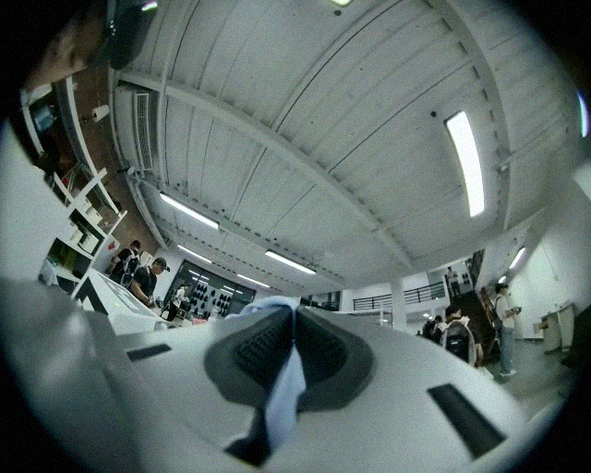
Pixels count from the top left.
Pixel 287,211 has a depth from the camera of 2.17m.
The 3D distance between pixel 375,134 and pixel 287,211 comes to 1.55m.
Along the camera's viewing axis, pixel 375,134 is 1.06m out.
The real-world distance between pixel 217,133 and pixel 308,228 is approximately 1.94m.
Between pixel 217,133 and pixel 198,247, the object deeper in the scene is pixel 198,247.
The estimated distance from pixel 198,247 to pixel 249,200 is 2.99m.
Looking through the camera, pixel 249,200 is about 2.13m away.
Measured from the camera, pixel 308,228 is 2.42m away.
